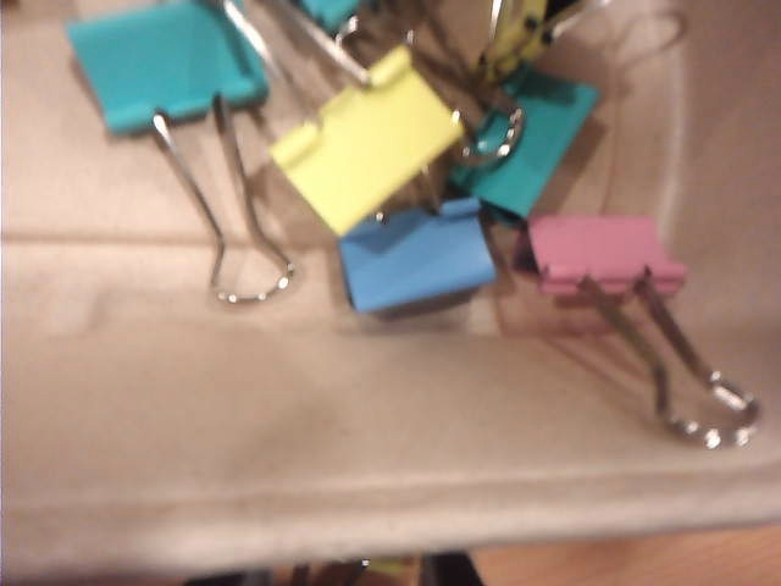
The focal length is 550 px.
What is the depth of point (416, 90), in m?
0.08
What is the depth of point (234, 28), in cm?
8.3
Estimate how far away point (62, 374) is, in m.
0.07
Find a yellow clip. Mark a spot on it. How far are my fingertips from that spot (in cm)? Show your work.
Where the fingertips would meet: at (346, 516), depth ≈ 9.5 cm
Yellow clip: at (378, 134), depth ≈ 8.3 cm
Ahead = object depth - fingertip depth = 8.3 - 9.5 = -1.2 cm
Right of the fingertips ≈ 0.6 cm
Down from the fingertips ≈ -6.2 cm
Total distance = √(ahead² + right² + down²) = √((-1.2)² + 0.6² + (-6.2)²) = 6.3 cm
